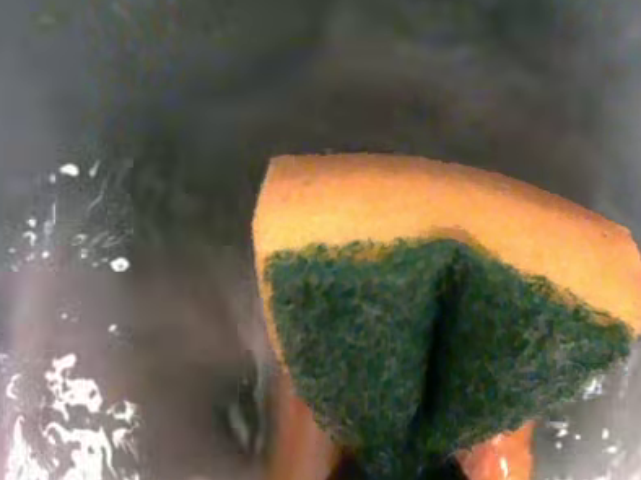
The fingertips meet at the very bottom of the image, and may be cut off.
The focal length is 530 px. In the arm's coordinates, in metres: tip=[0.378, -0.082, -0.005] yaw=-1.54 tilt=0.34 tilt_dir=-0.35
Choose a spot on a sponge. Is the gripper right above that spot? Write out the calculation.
Sponge: at (441, 337)
Going straight down, the gripper lands at: (391, 466)
Gap right in the image ≈ 0.005 m
Gap up in the image ≈ 0.029 m
Image right, in the arm's axes = (cos(yaw), sin(yaw)) = (cos(-1.54), sin(-1.54)) = (0.031, -1.000)
Image up, in the arm's axes = (-sin(yaw), cos(yaw)) = (1.000, 0.031)
Move = gap right × image right + gap up × image up = 0.005 × (0.031, -1.000) + 0.029 × (1.000, 0.031) = (0.029, -0.004) m
New position = tip + move = (0.378, -0.082) + (0.029, -0.004) = (0.407, -0.086) m
Length of the move = √(0.029² + (-0.004)²) = 0.029 m
Lined up (within 0.02 m)? 0.029 ≥ 0.02, so no
